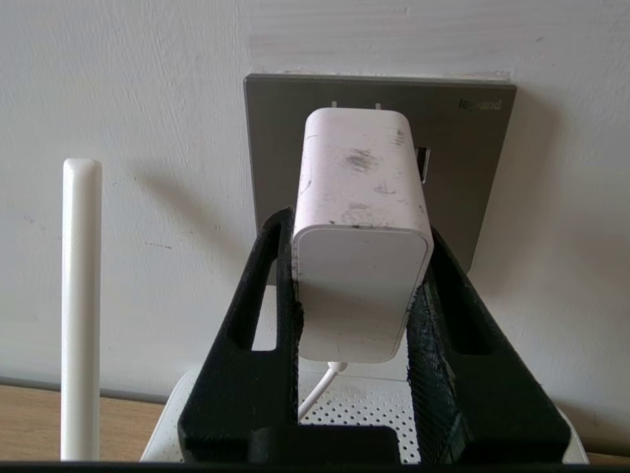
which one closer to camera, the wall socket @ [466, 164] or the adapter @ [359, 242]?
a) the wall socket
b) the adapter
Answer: b
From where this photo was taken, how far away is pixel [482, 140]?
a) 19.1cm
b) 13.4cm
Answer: b
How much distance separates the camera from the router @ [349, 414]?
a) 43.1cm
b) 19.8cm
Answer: b
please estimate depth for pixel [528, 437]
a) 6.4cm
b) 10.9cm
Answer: a
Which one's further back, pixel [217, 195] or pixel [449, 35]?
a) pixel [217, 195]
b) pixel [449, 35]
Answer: a
